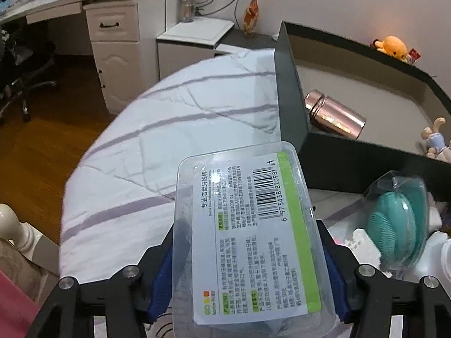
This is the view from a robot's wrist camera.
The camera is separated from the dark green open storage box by 143 millimeters.
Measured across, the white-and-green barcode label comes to 43 millimeters.
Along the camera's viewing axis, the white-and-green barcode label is 82 millimeters out.
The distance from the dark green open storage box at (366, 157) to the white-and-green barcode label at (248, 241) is 106 millimeters.
